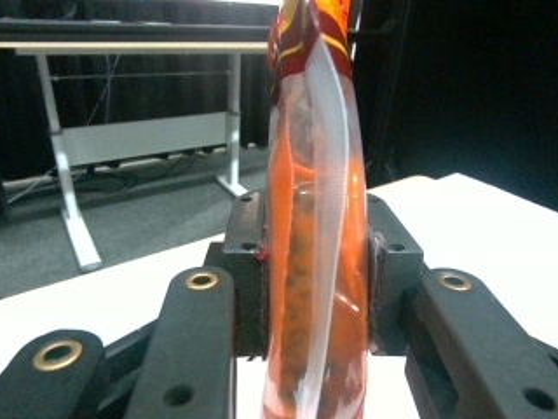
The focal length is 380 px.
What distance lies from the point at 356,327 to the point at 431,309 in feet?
0.05

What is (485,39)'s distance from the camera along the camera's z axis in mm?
1164

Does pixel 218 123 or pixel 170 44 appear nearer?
pixel 170 44

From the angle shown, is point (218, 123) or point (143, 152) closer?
point (143, 152)

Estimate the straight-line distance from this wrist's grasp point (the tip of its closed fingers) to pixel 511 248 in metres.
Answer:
0.42

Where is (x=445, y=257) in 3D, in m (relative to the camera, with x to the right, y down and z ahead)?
(0.183, 0.053, 0.419)

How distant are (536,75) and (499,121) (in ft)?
0.49

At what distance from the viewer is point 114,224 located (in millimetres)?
1568

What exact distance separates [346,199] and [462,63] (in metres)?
1.37

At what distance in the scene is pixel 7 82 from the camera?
1.50m

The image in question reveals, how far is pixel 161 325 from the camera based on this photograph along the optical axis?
6.1 cm

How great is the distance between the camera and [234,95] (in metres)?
1.70

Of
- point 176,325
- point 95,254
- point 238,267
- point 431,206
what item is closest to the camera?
point 176,325

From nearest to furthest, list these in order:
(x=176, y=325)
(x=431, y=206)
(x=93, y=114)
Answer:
(x=176, y=325), (x=431, y=206), (x=93, y=114)

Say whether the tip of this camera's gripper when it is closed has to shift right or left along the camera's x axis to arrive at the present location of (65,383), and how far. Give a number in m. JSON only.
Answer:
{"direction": "left", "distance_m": 0.037}

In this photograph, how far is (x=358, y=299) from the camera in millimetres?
77

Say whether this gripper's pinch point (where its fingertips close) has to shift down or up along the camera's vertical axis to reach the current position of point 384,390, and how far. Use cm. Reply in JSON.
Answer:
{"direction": "down", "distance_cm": 11.8}

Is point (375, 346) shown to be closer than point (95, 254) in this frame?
Yes

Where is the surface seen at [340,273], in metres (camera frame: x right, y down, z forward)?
(0.012, 0.013, 0.076)

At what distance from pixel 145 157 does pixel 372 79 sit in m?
1.31

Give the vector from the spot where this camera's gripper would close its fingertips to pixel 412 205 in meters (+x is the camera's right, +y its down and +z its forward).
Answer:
(0.177, -0.014, 0.413)

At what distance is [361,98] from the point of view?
147.4 centimetres

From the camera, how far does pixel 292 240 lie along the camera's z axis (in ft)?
0.25

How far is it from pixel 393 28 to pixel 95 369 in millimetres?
1528

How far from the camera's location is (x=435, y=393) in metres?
0.07

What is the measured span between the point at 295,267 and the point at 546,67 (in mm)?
1272

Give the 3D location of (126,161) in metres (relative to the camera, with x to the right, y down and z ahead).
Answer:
(-0.827, -0.260, 2.032)
